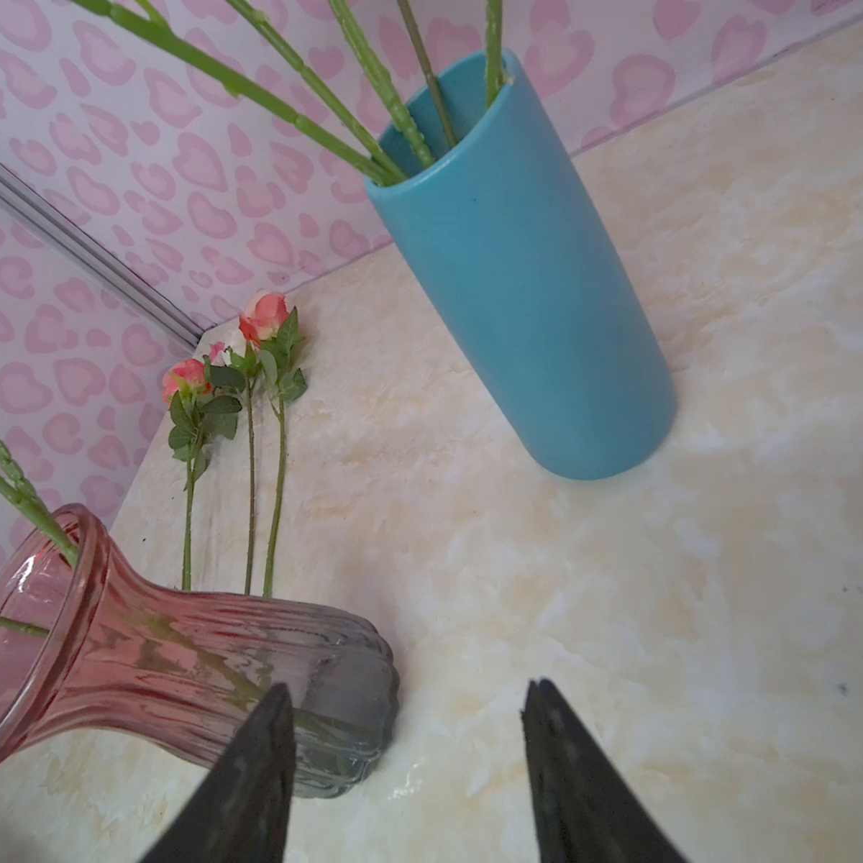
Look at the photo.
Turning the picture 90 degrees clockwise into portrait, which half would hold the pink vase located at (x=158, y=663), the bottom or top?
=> top
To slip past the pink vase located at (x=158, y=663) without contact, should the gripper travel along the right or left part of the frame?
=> right
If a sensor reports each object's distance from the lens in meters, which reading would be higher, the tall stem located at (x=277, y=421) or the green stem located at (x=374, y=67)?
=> the tall stem
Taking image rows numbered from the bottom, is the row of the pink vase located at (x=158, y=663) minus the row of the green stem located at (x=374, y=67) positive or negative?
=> negative
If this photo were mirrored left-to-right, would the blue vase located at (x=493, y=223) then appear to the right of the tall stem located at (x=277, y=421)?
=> no
